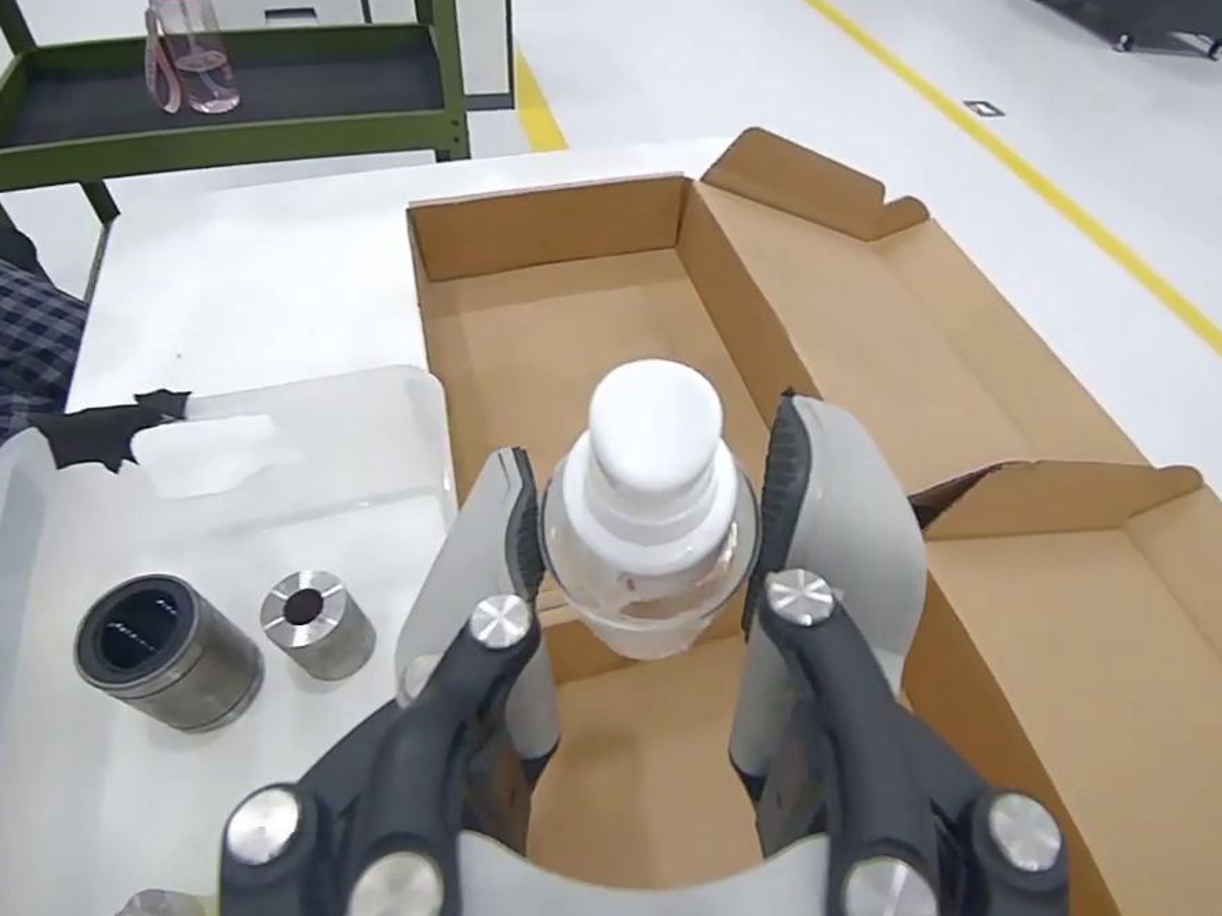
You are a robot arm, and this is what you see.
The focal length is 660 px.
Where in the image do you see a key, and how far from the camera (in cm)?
I don't see any key in this image.
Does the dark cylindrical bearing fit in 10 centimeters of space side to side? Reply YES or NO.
YES
